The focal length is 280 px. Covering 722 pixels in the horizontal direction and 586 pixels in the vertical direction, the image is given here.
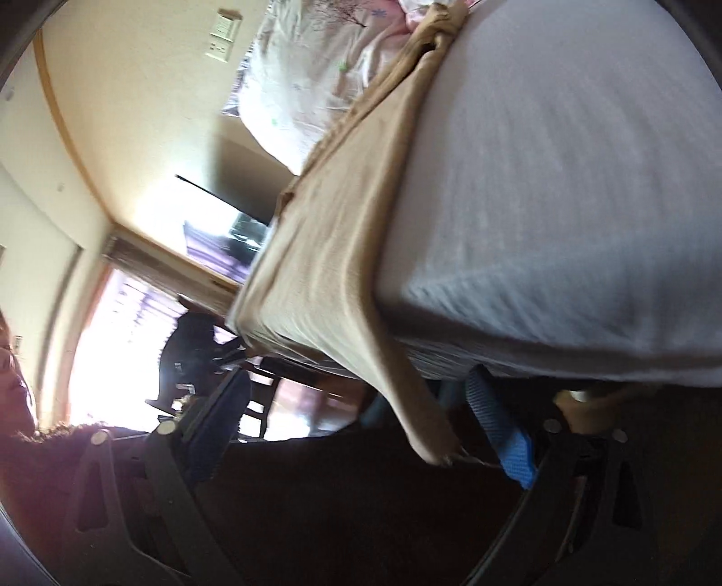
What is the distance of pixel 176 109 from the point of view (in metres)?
0.716

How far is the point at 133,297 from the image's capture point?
9.534ft

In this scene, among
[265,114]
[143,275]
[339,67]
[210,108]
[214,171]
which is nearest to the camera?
[339,67]

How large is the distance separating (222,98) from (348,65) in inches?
23.13

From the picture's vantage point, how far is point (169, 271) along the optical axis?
295.6 centimetres

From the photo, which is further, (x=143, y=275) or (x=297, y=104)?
(x=143, y=275)

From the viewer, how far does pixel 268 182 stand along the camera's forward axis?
104.7cm

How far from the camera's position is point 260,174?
1.011 m

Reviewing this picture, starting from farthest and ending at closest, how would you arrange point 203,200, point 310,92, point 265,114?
1. point 203,200
2. point 265,114
3. point 310,92

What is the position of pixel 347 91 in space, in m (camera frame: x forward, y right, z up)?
(0.419, -0.021, 0.385)

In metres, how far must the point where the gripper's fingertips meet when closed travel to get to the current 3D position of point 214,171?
1.276

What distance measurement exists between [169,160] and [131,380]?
348.5 centimetres

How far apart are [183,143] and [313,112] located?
2.765ft

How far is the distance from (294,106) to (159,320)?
3737 millimetres

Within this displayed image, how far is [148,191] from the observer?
1.297 m

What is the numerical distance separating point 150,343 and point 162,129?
3286 millimetres

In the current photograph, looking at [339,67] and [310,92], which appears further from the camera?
[310,92]

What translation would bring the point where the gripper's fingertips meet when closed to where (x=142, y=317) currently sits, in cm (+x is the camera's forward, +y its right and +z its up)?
(284.5, -297.1, -24.5)

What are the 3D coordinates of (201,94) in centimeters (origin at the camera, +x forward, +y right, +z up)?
(65.3, -54.4, 70.0)

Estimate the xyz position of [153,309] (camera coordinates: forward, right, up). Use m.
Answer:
(3.037, -2.793, -0.174)

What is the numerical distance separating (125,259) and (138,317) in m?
0.810

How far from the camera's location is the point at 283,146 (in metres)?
0.608

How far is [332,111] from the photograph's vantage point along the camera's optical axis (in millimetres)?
465

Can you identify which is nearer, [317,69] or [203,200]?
[317,69]

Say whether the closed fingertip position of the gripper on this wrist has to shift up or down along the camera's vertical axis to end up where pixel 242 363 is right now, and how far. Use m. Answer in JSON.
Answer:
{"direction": "down", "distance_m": 0.074}

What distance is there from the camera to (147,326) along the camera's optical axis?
3011 millimetres
